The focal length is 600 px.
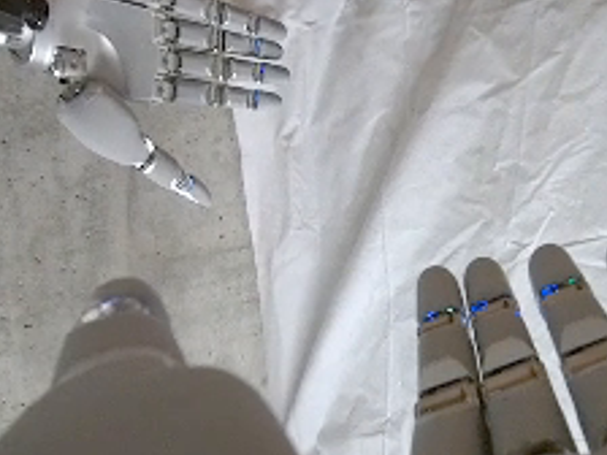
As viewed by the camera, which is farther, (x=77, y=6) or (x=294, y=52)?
(x=294, y=52)

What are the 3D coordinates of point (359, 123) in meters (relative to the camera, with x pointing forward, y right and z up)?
(0.945, 0.091, 0.143)

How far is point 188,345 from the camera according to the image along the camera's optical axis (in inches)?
47.10

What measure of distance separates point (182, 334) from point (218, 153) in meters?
0.32

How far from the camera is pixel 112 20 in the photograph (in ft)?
1.54

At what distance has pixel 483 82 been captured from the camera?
0.76 meters

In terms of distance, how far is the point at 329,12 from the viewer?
0.96 meters

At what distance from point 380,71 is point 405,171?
0.15 m

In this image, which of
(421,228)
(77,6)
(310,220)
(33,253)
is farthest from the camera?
(310,220)

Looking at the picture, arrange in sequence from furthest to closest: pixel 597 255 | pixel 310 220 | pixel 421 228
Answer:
pixel 310 220 > pixel 421 228 > pixel 597 255

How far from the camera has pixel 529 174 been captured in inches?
29.05

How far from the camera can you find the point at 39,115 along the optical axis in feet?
3.00

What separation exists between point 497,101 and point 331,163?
308 mm

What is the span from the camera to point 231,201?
118.7 cm

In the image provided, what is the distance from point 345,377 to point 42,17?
72.7 centimetres

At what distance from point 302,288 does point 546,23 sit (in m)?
0.56

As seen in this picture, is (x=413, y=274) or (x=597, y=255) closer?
(x=597, y=255)

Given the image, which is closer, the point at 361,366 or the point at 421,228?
the point at 421,228

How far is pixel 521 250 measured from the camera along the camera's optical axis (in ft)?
2.48

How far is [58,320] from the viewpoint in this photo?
3.256ft

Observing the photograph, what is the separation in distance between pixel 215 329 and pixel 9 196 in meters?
0.46

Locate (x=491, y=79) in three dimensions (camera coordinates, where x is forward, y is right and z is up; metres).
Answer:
(0.757, 0.240, 0.168)

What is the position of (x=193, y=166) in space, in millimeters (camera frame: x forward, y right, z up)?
(1113, -185, 92)
